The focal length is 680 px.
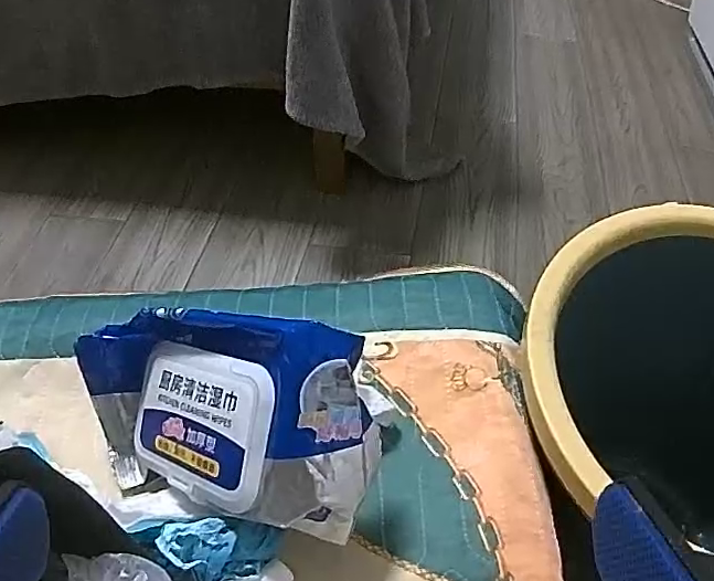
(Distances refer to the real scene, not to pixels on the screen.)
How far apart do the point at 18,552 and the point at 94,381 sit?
234mm

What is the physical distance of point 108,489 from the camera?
0.319 metres

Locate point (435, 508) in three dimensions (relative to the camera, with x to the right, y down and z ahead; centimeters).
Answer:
(3.7, 10.1, 30.4)

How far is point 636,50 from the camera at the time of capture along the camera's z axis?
111.7 cm

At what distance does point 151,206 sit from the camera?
0.834 m

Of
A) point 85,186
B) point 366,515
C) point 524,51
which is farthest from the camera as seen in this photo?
point 524,51

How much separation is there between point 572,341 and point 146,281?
0.499 meters

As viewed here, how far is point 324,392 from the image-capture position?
0.836 ft

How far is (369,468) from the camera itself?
0.267 metres

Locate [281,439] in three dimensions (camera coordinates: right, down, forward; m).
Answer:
(-0.029, 0.057, 0.256)

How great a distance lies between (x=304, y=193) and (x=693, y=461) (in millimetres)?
546

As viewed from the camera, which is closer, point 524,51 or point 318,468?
point 318,468

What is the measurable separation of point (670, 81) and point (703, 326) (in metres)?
0.770

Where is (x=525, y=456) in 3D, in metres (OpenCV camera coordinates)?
(0.084, 0.082, 0.324)

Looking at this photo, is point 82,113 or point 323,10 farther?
point 82,113

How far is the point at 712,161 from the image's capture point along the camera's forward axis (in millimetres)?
888

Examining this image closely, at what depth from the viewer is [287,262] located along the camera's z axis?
75.8cm

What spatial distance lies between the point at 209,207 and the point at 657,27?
38.07 inches

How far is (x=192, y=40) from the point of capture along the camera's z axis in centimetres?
70.3

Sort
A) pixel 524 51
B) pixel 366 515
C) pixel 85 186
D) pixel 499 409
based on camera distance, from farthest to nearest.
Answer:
pixel 524 51
pixel 85 186
pixel 499 409
pixel 366 515

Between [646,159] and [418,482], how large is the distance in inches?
29.05

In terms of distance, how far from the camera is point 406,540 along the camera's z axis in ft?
0.965

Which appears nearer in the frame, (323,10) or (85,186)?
(323,10)
